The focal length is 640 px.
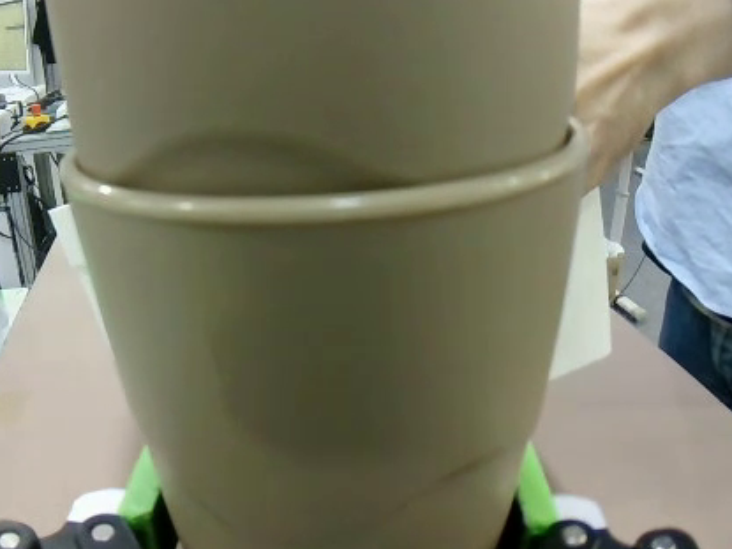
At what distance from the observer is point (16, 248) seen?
2269 millimetres

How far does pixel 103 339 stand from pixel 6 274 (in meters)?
2.098

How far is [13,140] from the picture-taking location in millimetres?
2055

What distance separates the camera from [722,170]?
55.5cm

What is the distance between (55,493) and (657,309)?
258.8 centimetres

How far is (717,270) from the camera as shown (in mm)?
577

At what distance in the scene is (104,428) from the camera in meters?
0.452

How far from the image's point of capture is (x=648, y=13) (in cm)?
25.1

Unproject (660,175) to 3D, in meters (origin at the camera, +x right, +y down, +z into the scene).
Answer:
(0.332, -0.105, 0.656)

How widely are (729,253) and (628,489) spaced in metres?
0.292

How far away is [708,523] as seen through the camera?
0.360 meters

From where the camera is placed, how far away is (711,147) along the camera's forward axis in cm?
56.3

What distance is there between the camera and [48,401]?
475 mm

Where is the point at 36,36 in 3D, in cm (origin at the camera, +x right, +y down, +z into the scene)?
(-152.9, -111.3, 254.0)

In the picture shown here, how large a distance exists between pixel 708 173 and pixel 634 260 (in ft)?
8.214

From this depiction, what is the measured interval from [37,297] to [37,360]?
139 millimetres

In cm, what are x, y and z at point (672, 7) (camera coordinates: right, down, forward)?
(14.4, -11.9, 25.2)

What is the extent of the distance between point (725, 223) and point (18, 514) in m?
0.654
